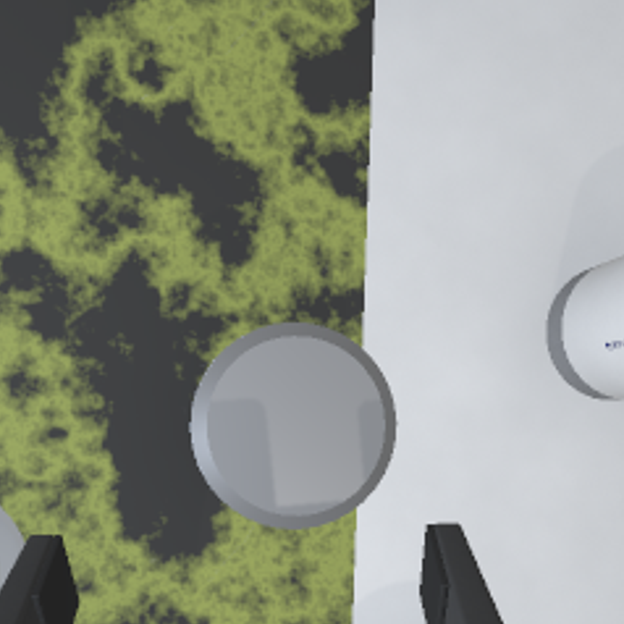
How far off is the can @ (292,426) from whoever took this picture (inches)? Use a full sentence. The distance between the lens and the can @ (292,426) is 6.9 in.
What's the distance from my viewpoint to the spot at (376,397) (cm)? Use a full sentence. In this image, the depth of the spot at (376,397) is roughly 18.0 cm.
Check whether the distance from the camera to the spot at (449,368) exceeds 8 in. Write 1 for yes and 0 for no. 1
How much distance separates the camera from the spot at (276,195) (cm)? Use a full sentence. Measured from the camera, the spot at (276,195) is 32.3 cm away.
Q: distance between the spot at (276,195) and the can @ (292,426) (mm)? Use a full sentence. The vector from the spot at (276,195) to the can @ (292,426) has a length of 166 mm.
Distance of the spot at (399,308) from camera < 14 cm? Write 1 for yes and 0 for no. 0
